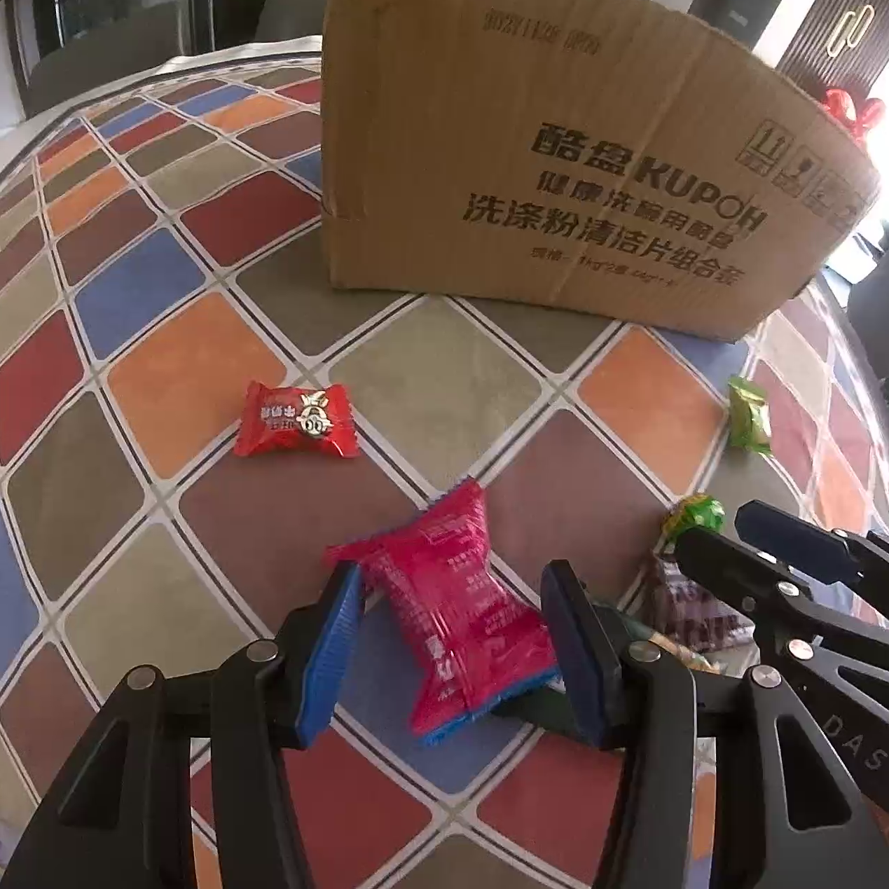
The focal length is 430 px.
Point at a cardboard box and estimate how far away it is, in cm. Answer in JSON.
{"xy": [576, 146], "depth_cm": 10.7}
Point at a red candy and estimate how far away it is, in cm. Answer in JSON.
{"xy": [280, 418], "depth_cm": 13.8}
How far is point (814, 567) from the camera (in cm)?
11.8
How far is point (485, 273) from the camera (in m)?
0.169
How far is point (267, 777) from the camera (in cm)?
4.6
